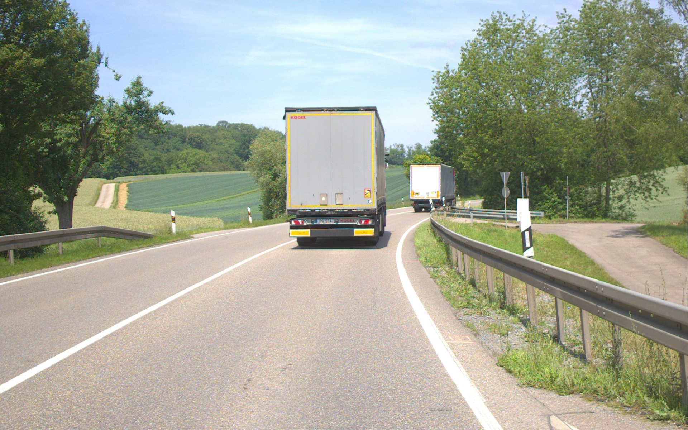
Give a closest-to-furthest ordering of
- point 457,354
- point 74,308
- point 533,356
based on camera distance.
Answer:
point 533,356
point 457,354
point 74,308

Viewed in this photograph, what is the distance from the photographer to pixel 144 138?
204 feet

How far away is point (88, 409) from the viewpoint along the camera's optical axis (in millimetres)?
8782

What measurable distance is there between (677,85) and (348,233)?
1308 inches

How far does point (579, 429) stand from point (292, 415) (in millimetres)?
1957

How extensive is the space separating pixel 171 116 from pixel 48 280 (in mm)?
41035

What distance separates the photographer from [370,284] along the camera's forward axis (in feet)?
69.6

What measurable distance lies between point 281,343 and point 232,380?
8.27ft

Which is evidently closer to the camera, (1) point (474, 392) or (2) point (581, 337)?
(1) point (474, 392)

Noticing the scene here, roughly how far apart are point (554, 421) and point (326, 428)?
5.14 feet

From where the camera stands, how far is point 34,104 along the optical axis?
3255cm

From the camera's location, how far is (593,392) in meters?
9.23

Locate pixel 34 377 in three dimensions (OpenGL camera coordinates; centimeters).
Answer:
(-260, -140, -1041)

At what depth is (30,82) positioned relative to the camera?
3195 cm

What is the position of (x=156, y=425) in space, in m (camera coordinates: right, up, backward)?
(-1.22, -1.40, -8.06)

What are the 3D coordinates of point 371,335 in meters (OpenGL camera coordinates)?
(0.33, -1.36, -13.46)

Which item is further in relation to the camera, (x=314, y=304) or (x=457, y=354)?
(x=314, y=304)

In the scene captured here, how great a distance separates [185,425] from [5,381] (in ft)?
8.83

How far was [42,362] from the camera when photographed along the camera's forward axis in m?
11.4

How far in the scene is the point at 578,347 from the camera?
41.1 ft

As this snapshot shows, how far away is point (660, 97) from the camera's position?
201 ft

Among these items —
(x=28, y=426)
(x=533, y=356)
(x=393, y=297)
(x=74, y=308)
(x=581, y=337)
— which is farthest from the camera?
(x=393, y=297)

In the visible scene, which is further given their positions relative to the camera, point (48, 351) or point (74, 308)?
point (74, 308)
